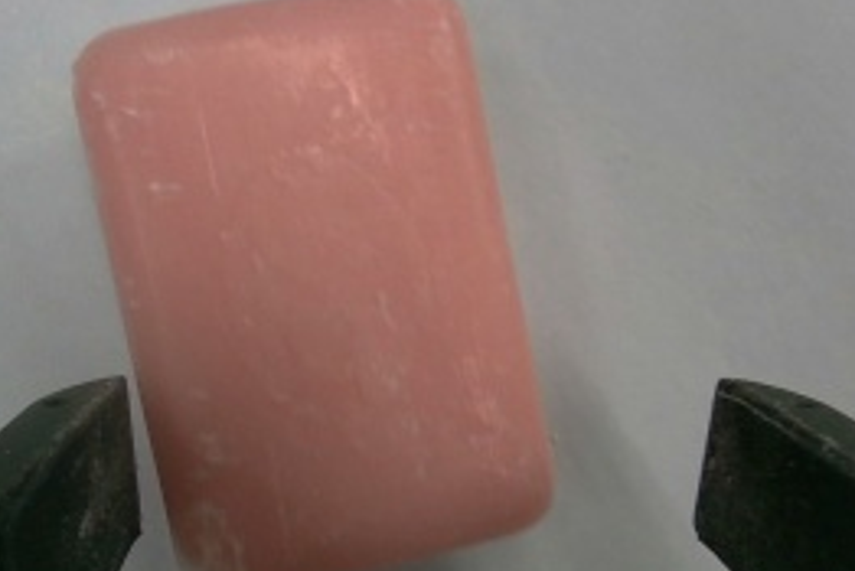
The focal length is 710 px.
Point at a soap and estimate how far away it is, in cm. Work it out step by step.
Position in the image: (282, 125)
Edges: (124, 324), (507, 246)
Apparent size = √((507 - 124)² + (324 - 246)²) = 391 px
Physical size ≈ 5.0 cm
Depth = focal length × physical size / apparent size = 710 × 5.0 / 391 = 9.1 cm
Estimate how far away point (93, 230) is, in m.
0.114
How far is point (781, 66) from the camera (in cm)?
12.0
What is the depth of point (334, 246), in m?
0.088
